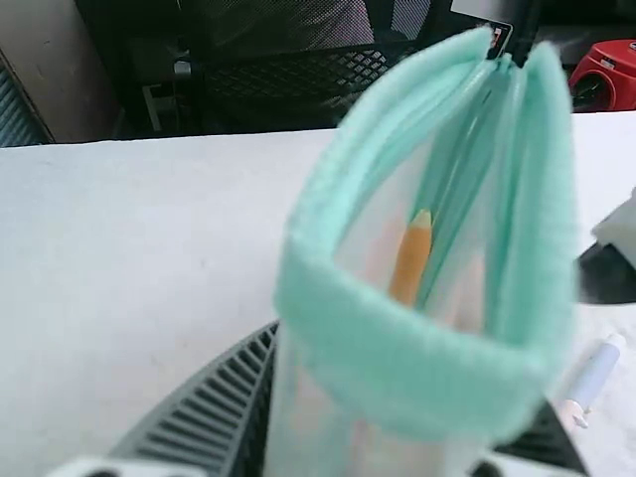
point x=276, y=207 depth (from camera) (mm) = 393
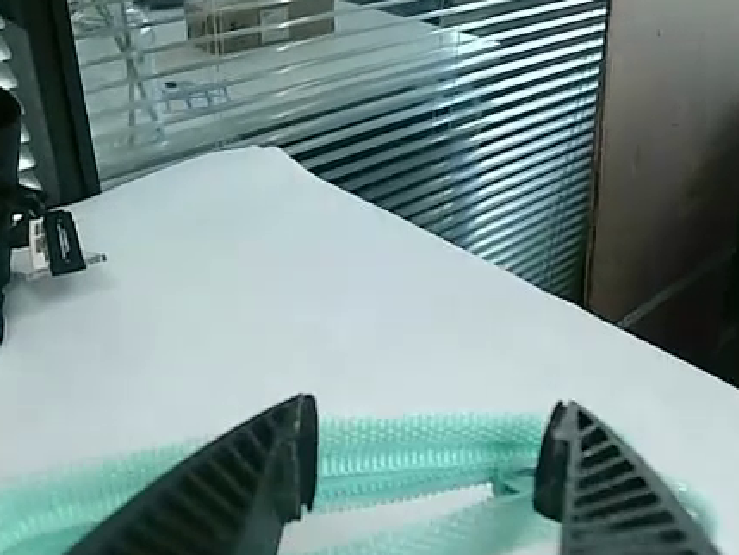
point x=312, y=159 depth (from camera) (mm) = 835
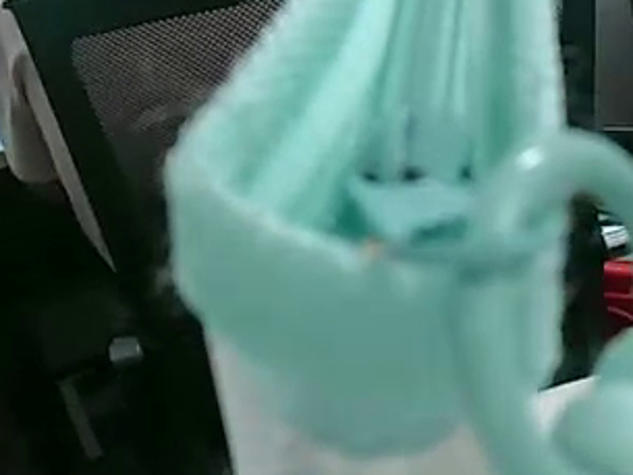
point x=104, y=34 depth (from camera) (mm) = 645
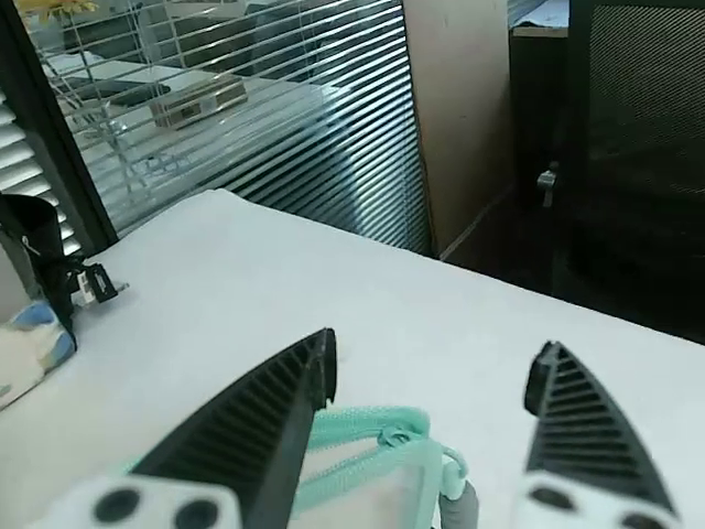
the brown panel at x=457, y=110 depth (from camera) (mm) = 930
